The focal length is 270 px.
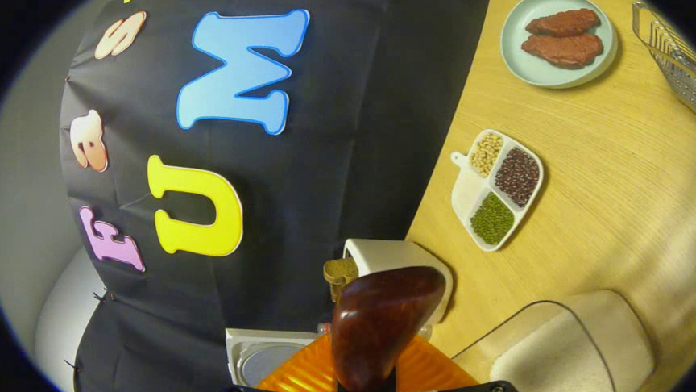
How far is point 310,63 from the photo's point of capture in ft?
1.623

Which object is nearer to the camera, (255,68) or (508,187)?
(508,187)

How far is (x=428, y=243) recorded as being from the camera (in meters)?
0.503

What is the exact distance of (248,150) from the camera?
57.7 cm

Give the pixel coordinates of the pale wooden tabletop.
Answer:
[619, 186]

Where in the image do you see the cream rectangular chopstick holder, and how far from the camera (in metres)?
(410, 255), 0.424 metres

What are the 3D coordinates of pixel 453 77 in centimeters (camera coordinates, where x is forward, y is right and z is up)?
(49.3, 22.8, 30.5)

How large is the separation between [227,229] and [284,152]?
288 millimetres

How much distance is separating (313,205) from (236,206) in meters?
0.204

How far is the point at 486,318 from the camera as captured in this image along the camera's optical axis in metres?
0.287

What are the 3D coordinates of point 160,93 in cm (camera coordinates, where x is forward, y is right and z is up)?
(49.5, -49.1, 31.7)

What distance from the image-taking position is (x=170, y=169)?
22.72 inches

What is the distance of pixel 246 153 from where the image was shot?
580mm

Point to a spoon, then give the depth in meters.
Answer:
[374,327], 0.069 meters

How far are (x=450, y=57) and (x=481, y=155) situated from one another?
309 millimetres

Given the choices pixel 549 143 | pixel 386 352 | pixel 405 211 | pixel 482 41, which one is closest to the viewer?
pixel 386 352

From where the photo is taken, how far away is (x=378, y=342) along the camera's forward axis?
7.0 centimetres

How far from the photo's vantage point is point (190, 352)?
0.788 metres

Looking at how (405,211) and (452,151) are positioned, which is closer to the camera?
(452,151)

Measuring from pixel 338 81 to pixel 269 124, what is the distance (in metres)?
0.186
